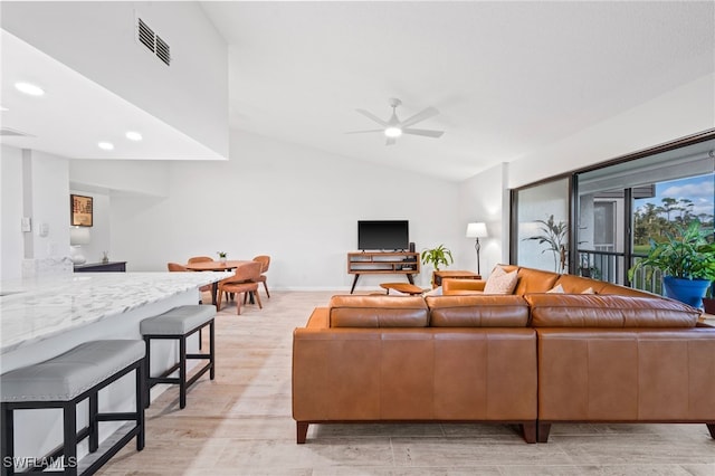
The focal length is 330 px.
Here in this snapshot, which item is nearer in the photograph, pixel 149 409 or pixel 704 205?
pixel 149 409

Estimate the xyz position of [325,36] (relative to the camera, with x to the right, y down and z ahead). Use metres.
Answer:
(-0.27, -1.69, 2.77)

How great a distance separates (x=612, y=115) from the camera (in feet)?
10.4

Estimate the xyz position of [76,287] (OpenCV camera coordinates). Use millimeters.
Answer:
(-1860, 329, 2193)

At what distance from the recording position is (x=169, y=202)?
7.26m

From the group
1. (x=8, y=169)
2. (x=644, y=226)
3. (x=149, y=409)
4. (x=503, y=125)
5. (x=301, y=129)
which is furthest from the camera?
(x=301, y=129)

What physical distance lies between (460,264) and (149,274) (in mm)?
5906

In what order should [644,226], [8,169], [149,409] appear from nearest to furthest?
[149,409], [8,169], [644,226]

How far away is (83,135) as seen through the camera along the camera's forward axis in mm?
2553

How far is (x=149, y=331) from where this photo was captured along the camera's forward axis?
2332mm

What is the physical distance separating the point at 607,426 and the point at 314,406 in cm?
187

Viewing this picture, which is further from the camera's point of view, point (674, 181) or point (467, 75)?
point (674, 181)

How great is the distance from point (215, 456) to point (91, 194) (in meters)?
6.49

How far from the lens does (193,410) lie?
7.66 feet

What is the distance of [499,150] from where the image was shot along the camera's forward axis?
477 centimetres

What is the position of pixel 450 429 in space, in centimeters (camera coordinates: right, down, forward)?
(59, 120, 208)

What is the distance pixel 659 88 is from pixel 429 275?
519 centimetres

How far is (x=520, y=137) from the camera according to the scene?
418 cm

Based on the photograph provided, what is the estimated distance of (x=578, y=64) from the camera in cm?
248

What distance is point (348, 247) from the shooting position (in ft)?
23.9

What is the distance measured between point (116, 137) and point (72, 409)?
83.1 inches

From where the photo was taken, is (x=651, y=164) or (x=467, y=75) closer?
(x=467, y=75)

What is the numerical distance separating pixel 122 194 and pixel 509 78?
721cm
